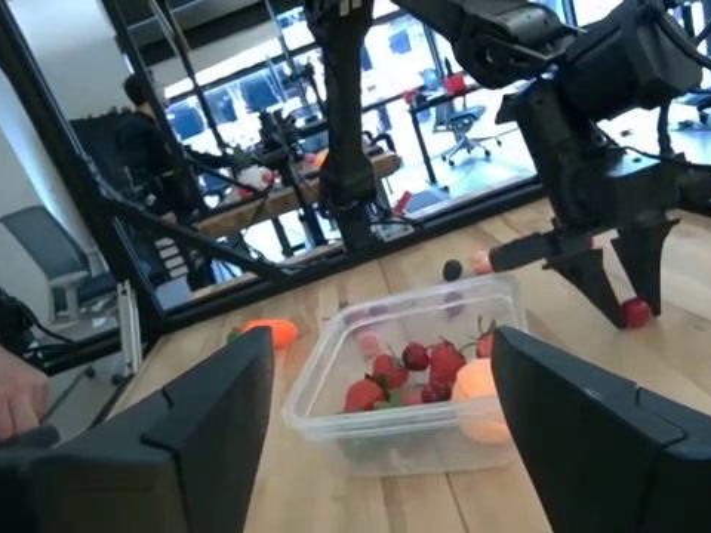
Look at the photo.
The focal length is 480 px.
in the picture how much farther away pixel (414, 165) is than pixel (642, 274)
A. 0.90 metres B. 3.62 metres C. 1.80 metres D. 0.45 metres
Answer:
B
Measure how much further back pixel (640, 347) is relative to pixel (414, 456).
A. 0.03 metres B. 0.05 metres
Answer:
B
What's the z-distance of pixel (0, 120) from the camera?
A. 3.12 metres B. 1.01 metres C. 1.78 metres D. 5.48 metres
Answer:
A
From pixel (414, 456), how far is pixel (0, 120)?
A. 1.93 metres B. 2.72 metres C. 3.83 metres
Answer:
C
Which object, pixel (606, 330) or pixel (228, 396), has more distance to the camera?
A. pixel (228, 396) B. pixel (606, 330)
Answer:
B
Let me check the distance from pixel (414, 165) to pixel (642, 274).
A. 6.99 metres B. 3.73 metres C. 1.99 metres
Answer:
B
